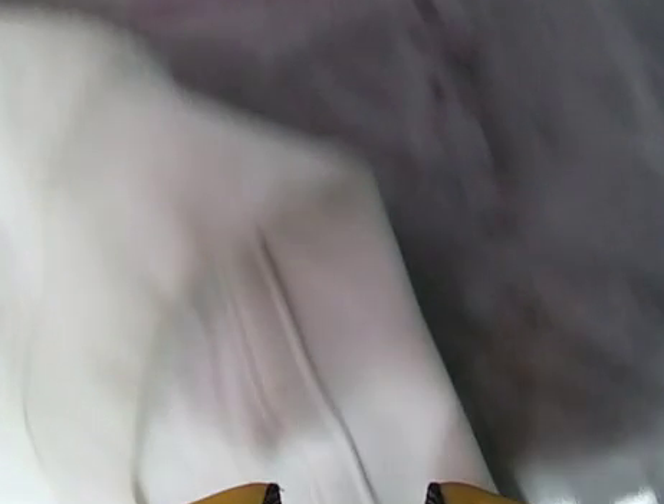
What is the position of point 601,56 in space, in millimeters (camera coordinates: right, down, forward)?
(40, -28, 80)

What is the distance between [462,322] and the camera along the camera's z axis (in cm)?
9.6

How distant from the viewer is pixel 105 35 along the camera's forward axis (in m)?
0.100

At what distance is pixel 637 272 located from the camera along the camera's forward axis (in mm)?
86

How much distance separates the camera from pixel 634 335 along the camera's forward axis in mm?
89

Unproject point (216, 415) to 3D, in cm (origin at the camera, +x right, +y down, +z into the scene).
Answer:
(-2.3, 3.2, 11.4)

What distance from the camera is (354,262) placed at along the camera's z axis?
0.098m

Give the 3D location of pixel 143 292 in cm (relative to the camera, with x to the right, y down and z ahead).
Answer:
(-3.6, 0.8, 11.1)

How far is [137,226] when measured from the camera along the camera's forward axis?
0.108m

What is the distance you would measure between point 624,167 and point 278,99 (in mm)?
55

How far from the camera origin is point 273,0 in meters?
0.091

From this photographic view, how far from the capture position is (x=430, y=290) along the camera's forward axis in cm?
9.6

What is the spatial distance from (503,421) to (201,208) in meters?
0.064

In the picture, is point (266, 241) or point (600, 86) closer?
point (600, 86)

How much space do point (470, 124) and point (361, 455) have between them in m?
0.061

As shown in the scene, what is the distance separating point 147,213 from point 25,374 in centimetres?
5.8

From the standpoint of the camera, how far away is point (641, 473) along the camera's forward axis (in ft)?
0.311

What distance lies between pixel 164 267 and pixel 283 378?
0.097 ft

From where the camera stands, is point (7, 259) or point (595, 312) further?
point (7, 259)

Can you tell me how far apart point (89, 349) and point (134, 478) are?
3.3 centimetres

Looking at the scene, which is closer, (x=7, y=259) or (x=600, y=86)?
(x=600, y=86)
